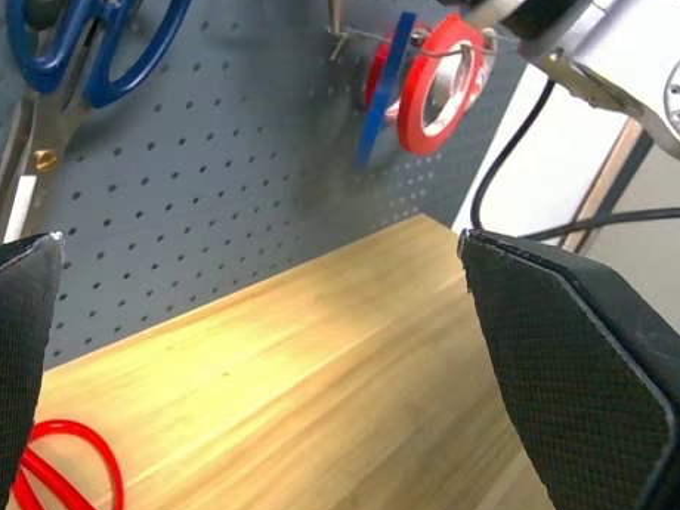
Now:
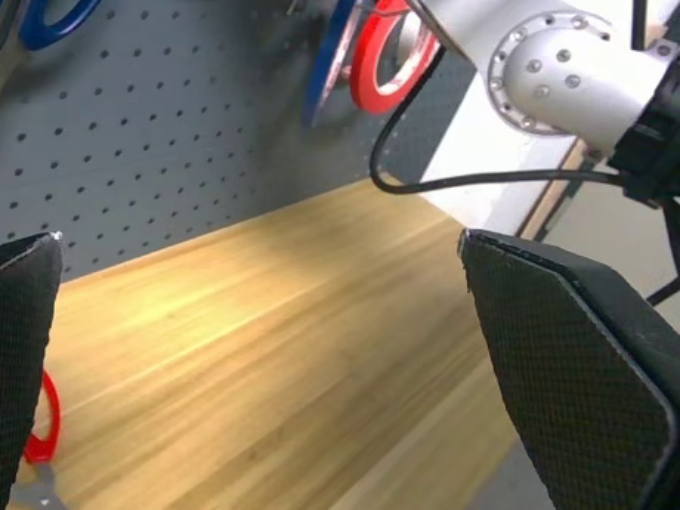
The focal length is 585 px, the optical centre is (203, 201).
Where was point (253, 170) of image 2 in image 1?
[298, 218]
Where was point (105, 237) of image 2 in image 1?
[155, 293]
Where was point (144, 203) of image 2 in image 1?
[192, 256]
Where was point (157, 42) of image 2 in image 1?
[208, 93]
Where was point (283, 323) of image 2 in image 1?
[341, 376]
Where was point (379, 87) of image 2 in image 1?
[425, 128]
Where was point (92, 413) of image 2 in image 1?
[156, 484]
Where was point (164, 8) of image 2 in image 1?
[216, 59]
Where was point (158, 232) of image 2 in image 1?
[206, 286]
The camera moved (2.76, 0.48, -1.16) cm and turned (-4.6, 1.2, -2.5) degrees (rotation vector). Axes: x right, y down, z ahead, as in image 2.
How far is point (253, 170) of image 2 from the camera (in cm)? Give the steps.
In image 1: (298, 218)
Lens distortion: small
With the camera's turn undone = (298, 218) rotated by (4.6, -1.2, 2.5) degrees = (286, 175)
Shift in x = 286 - 253 = 33 px
Pixels from centre = 286 - 203 = 83 px
Depth = (focal length * move right - pixels from centre * move ahead) / shift = (585 * 2.76 - 83 * (-1.16)) / 33 = (1614.6 - (-96.28)) / 33 = 1710.88 / 33 = 51.8 cm
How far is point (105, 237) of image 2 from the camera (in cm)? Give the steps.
In image 1: (155, 293)
Lens distortion: small
With the camera's turn undone = (155, 293) rotated by (4.6, -1.2, 2.5) degrees = (140, 243)
Shift in x = 140 - 105 = 35 px
Pixels from centre = 140 - 203 = -63 px
Depth = (focal length * move right - pixels from centre * move ahead) / shift = (585 * 2.76 - (-63) * (-1.16)) / 35 = (1614.6 - 73.08) / 35 = 1541.52 / 35 = 44.0 cm
